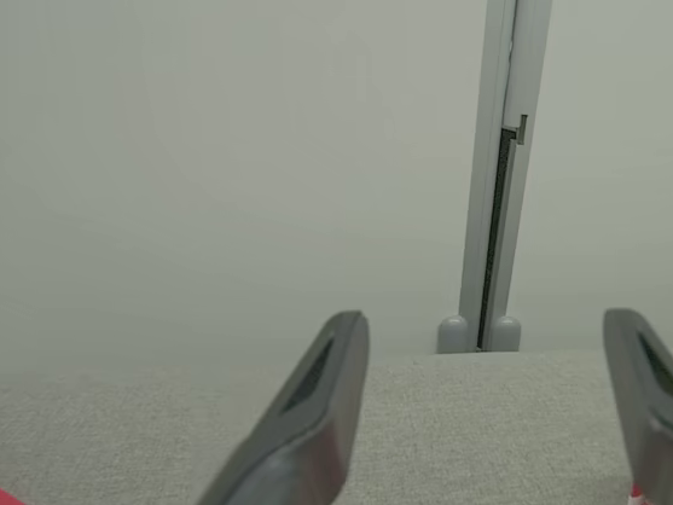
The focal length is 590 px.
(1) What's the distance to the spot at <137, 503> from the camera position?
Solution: 29.8 centimetres from the camera.
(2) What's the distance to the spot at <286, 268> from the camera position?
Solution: 73.2 centimetres from the camera.
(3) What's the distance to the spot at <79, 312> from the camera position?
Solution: 75.3 centimetres from the camera.
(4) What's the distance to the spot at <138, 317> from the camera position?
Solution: 75.6 centimetres from the camera.
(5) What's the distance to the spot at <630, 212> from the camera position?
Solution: 69.6 centimetres from the camera.
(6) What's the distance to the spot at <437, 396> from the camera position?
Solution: 37.7 centimetres from the camera.
